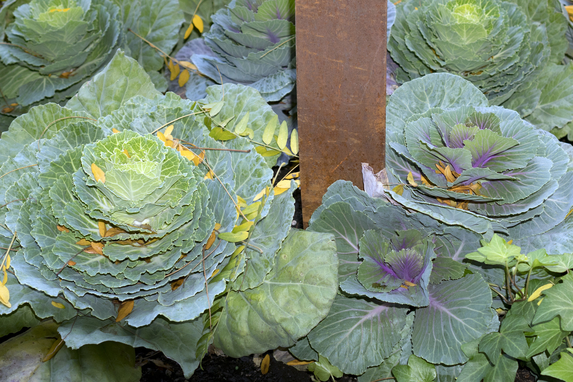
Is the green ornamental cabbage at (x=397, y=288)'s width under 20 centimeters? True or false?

false

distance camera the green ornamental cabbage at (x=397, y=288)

~84.5 centimeters

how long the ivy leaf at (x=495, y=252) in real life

~6.3 centimeters

